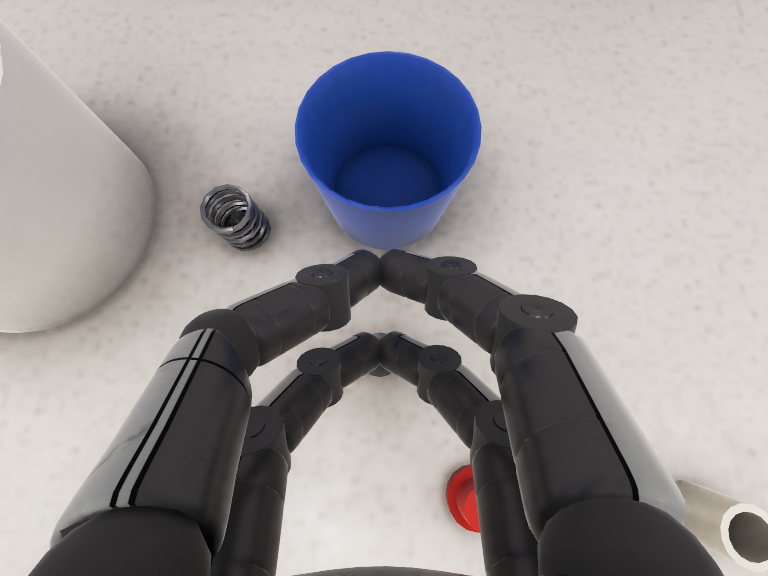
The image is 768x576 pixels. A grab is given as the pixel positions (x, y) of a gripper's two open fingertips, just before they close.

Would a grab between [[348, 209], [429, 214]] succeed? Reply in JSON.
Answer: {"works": false, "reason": "too_narrow"}

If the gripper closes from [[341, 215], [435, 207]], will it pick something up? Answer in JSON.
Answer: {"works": false, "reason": "too_narrow"}

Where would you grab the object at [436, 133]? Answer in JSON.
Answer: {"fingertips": [[311, 194], [463, 196]]}

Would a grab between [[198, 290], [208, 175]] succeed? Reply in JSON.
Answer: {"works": false, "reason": "slips"}

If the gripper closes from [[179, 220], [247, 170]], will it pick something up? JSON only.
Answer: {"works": false, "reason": "slips"}

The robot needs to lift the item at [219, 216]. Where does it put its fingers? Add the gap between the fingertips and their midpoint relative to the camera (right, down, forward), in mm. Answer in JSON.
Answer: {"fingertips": [[210, 254], [276, 199]], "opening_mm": 48, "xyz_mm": [-79, -35, 192]}

